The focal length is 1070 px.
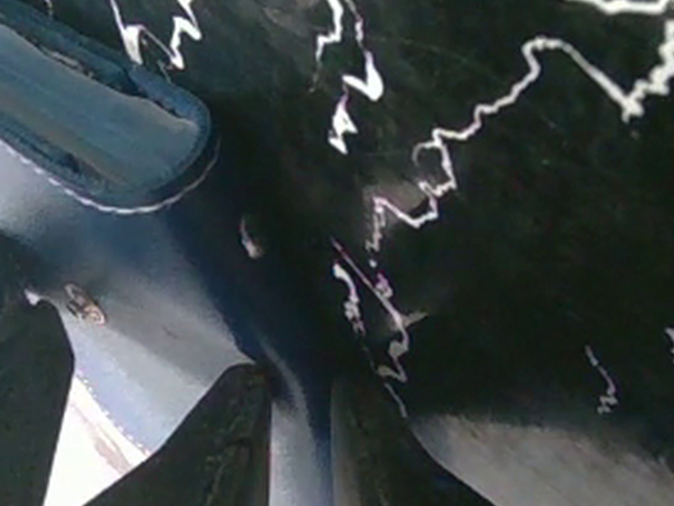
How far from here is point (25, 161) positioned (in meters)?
0.13

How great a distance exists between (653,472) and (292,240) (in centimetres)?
5.2

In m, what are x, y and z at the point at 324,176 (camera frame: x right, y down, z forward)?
(-0.001, -0.008, 0.108)

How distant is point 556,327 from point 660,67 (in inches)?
1.37

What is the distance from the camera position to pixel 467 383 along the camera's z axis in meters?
0.12

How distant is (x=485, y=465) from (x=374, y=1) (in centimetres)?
6.8

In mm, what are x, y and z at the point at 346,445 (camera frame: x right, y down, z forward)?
(1, 22, 120)

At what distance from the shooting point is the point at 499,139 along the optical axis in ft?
0.26

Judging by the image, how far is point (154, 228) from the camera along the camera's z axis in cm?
12.1

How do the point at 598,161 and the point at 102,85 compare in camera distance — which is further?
the point at 102,85

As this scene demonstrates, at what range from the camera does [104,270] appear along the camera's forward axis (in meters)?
0.15

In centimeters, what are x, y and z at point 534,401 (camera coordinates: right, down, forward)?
(1.9, 1.5, 10.5)

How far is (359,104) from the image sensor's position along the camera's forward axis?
0.09 m

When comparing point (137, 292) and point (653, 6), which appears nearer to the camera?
point (653, 6)

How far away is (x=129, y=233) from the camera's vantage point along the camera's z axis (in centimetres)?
12.8

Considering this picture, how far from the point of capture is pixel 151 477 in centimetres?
9.9

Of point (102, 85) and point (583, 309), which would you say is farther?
point (102, 85)

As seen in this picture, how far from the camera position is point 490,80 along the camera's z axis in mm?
75

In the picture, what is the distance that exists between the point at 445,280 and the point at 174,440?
0.03m

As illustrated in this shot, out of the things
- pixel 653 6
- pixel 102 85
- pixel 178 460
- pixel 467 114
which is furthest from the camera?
pixel 102 85

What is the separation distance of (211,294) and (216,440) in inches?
0.97

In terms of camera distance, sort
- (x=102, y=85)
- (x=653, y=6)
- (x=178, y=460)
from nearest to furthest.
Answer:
(x=653, y=6) → (x=178, y=460) → (x=102, y=85)
